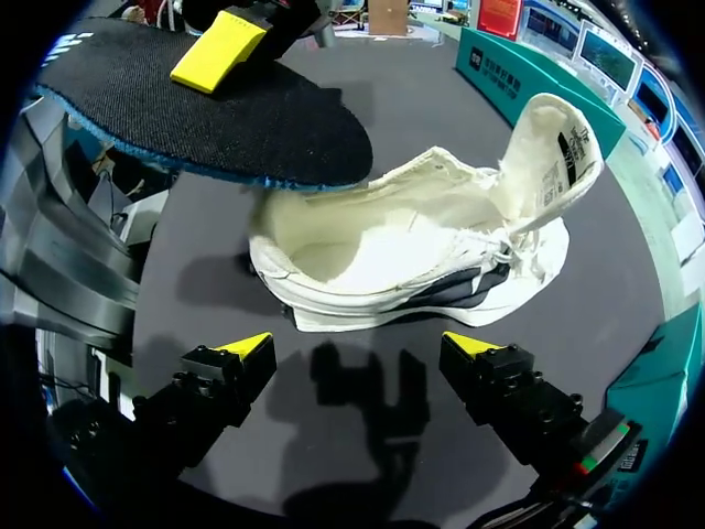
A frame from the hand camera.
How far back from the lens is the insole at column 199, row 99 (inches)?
2.2 inches
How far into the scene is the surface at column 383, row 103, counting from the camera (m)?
0.351 metres
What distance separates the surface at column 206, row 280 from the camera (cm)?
22.0 centimetres
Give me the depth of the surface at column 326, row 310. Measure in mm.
134 millimetres
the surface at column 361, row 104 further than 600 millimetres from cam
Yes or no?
No
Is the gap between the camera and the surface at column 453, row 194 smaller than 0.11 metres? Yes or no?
No
